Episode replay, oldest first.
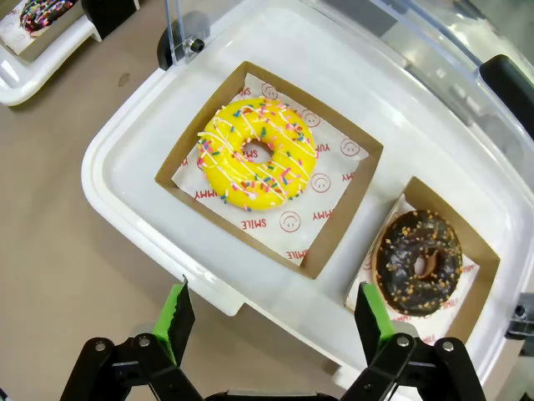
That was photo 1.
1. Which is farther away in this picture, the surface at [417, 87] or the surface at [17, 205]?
surface at [417, 87]
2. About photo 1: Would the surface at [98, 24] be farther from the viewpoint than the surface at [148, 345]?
yes
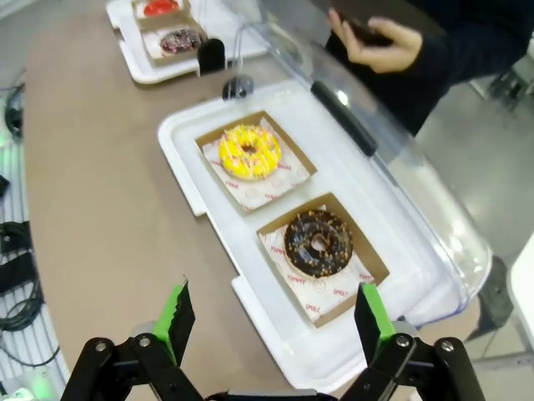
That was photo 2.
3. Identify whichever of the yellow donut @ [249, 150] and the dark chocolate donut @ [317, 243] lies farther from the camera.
yellow donut
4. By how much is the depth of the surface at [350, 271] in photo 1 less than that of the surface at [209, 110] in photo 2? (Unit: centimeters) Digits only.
22.4
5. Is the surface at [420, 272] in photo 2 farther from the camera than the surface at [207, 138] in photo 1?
yes
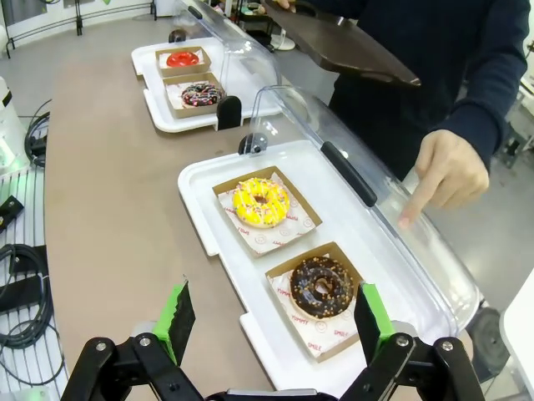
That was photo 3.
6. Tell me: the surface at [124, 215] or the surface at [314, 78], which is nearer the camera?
surface at [124, 215]
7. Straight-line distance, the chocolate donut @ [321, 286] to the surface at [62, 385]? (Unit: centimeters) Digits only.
49.6
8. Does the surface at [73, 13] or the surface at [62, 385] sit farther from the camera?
surface at [73, 13]
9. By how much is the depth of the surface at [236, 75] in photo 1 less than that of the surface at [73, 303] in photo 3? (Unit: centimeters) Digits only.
12.3
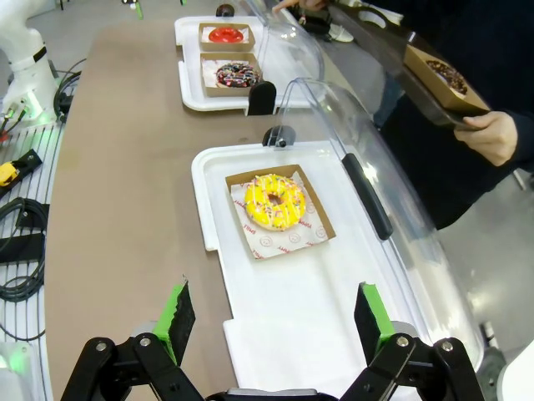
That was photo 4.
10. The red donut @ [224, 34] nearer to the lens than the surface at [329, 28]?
yes
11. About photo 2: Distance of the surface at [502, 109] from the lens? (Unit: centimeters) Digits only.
232.8
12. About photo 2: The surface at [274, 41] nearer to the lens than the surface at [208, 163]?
yes
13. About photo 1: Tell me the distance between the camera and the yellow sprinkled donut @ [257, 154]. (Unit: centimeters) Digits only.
24.6
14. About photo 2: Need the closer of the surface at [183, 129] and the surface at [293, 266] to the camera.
surface at [293, 266]
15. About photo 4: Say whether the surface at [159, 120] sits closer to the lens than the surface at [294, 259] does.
no
